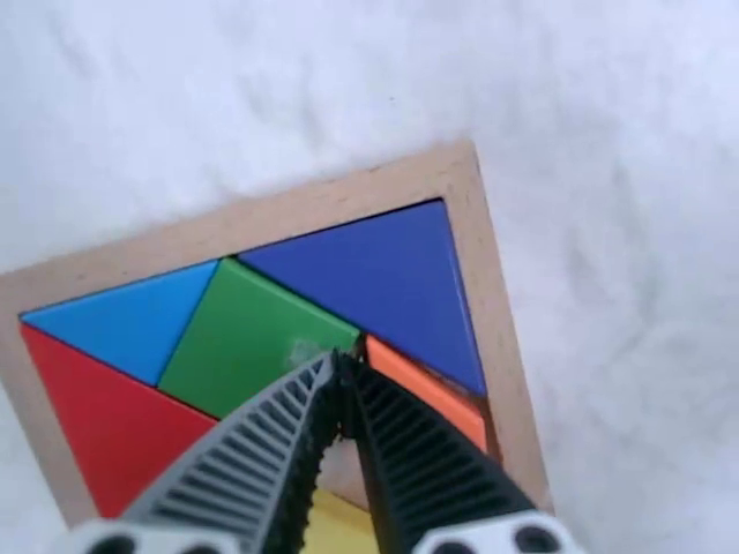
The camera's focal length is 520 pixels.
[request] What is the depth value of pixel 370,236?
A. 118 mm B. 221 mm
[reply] A.
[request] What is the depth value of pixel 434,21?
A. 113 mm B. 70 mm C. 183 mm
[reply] A.
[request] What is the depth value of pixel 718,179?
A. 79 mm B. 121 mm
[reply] B.
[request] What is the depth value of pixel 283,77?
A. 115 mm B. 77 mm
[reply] A.
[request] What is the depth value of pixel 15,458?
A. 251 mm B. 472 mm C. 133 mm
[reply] C.
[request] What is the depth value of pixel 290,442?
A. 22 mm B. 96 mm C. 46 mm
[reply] B.
